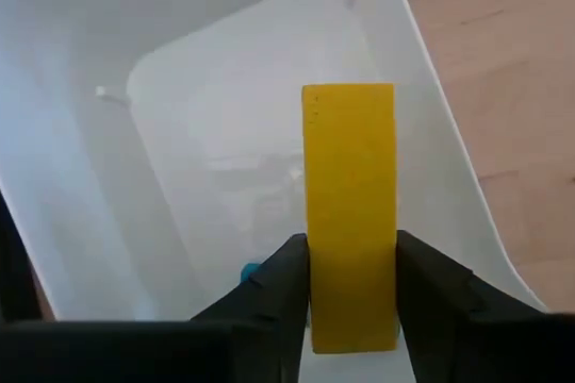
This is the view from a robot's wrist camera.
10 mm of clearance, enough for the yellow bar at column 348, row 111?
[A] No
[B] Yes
A
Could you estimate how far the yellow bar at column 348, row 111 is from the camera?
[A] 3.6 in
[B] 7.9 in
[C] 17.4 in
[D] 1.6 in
A
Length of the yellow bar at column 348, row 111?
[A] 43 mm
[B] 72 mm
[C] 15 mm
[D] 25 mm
B
